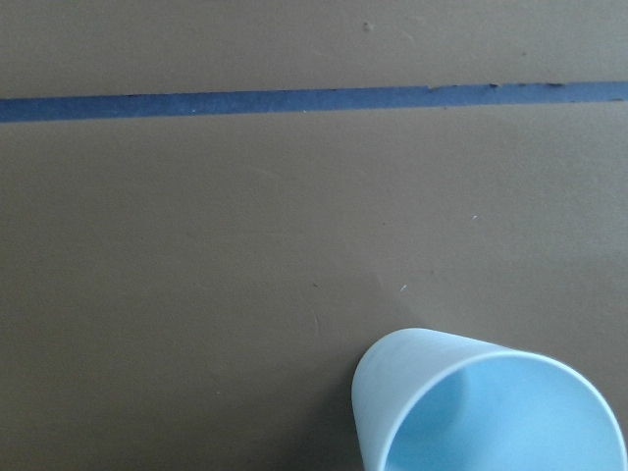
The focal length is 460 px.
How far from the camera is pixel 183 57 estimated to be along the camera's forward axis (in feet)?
0.66

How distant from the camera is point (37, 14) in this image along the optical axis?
0.19 m

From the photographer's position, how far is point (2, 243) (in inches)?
7.59

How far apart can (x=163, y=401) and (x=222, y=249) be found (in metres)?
0.07

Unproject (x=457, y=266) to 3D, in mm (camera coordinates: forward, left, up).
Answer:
(219, -69, -14)

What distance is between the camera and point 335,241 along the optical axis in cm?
21.1

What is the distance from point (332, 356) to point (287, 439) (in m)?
0.04

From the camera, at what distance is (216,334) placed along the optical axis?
0.670 feet

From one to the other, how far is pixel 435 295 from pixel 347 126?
90 millimetres

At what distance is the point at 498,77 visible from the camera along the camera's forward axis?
22.1cm

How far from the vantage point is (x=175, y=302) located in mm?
202

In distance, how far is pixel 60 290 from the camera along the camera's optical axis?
0.643 ft

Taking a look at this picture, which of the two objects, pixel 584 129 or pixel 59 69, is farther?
pixel 584 129

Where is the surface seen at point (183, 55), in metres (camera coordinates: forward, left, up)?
(0.202, 0.058, 0.081)

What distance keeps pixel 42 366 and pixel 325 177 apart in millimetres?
148

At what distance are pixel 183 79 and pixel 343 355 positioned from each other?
0.473 ft

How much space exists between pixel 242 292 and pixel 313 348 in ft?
0.14

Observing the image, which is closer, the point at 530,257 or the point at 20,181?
the point at 20,181

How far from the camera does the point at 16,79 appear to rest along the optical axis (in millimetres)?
193

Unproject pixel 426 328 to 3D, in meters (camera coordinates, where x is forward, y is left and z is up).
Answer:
(0.216, -0.053, -0.043)

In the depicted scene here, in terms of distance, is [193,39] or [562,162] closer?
[193,39]
